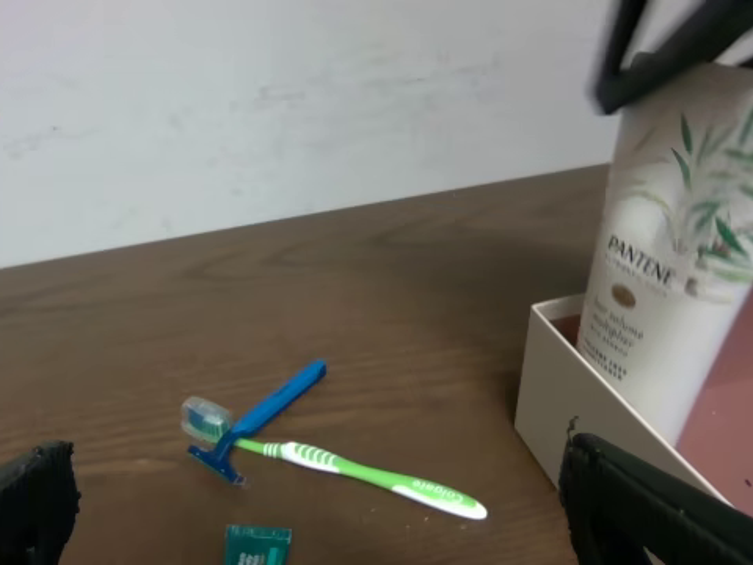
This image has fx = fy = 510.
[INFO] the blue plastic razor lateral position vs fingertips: Left: 2 centimeters.
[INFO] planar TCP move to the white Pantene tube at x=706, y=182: Right: 14 centimeters and up: 3 centimeters.
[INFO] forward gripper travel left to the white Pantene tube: 10 centimeters.
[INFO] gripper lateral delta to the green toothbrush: Left: 7 centimeters.
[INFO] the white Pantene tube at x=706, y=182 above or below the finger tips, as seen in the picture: Above.
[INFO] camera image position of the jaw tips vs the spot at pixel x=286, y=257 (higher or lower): Lower.
